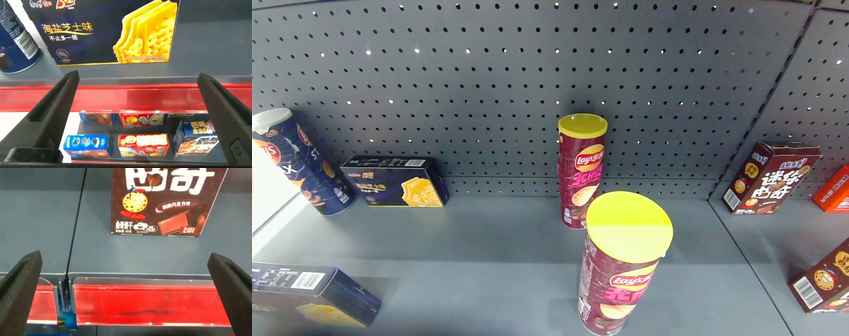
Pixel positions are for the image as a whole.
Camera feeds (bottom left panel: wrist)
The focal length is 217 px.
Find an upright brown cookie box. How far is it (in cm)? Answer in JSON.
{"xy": [165, 189], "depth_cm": 21.2}
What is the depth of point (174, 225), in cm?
24.3
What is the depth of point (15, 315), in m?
0.085
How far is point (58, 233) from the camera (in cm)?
24.6
